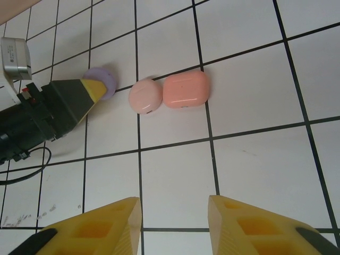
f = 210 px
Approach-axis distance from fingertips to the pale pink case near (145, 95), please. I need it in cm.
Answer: approximately 20.2 cm
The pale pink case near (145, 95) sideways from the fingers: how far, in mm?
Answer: 35 mm left
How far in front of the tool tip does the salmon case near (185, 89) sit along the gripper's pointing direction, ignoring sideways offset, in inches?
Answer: approximately 7.2 in
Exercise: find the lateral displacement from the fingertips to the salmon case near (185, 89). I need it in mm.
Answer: 16 mm right
